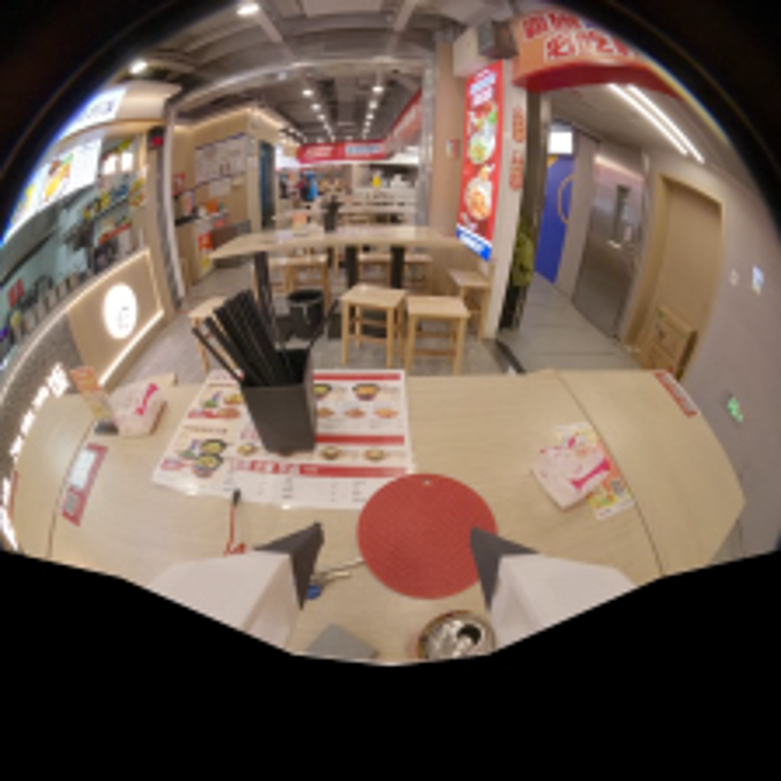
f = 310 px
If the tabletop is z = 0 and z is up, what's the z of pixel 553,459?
4.9 centimeters
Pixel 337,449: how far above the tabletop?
0.0 centimeters
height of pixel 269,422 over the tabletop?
7.0 centimeters
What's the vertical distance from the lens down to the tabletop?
35.4 centimeters
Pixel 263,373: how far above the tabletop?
11.8 centimeters
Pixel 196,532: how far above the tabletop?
0.0 centimeters
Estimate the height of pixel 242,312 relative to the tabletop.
19.5 centimeters
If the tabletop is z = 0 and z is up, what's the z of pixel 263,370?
12.0 centimeters
